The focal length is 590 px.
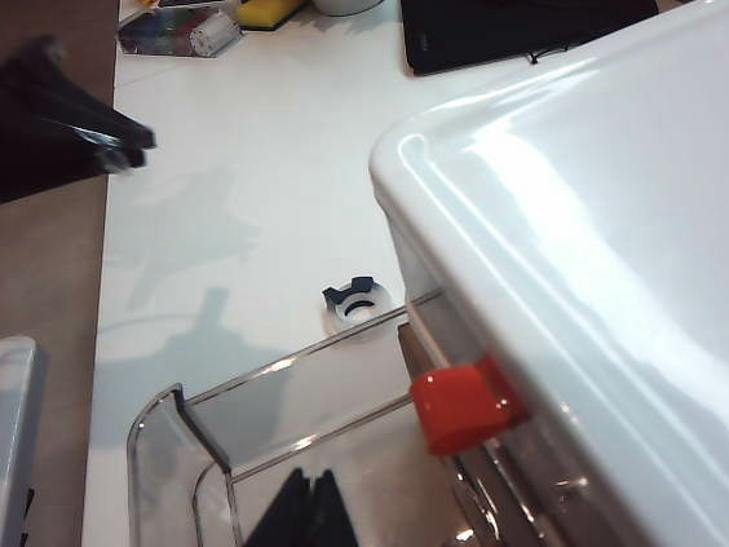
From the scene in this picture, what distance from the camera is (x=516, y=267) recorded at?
11.0 cm

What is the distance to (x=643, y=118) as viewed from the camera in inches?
5.24

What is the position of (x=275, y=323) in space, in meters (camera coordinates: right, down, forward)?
(-0.069, 0.039, 0.459)

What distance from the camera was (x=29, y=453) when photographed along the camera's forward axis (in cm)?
44.8

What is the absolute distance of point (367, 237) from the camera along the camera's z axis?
0.506 m

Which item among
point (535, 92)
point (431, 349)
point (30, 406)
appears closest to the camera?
point (535, 92)

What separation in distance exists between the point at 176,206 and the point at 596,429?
0.575 meters

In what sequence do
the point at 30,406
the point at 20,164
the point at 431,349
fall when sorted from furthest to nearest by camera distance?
the point at 30,406 → the point at 20,164 → the point at 431,349

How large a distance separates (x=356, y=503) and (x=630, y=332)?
0.280 metres

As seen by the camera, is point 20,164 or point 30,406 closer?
point 20,164

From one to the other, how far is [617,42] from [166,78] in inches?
31.69

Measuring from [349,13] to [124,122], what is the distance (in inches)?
24.10

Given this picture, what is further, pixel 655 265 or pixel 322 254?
pixel 322 254

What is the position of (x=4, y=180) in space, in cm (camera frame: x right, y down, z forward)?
(-19.7, -5.1, 32.4)

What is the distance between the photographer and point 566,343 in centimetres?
9.7

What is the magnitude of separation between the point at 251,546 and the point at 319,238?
1.456 feet

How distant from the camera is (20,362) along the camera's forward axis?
497mm

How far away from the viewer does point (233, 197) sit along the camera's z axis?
594 millimetres

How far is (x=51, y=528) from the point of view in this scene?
1.308 ft

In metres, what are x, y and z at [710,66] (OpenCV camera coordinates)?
(0.083, -0.050, 0.141)

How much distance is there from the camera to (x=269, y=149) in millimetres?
644

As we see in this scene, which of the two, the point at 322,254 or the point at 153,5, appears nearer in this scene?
the point at 322,254
